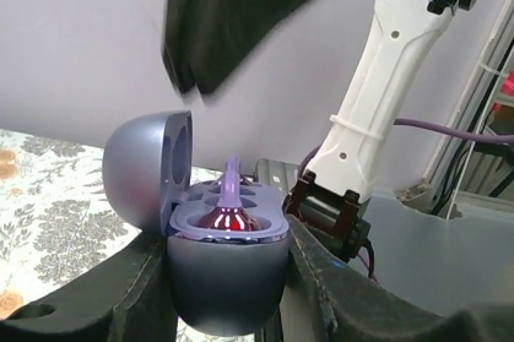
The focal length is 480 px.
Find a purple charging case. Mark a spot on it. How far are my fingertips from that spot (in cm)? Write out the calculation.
Where the fingertips would meet: pixel (230, 222), depth: about 14.9 cm
Purple charging case: pixel (226, 275), depth: about 9.8 cm
Ahead = object depth - fingertip depth = 9.8 - 14.9 = -5.1 cm
Right of the fingertips: about 0.0 cm
Down from the fingertips: about 0.5 cm
Distance = sqrt(ahead^2 + right^2 + down^2) = sqrt((-5.1)^2 + 0.0^2 + 0.5^2) = 5.1 cm
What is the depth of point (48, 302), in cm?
7.9
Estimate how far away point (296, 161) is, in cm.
81.7
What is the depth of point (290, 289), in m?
0.113
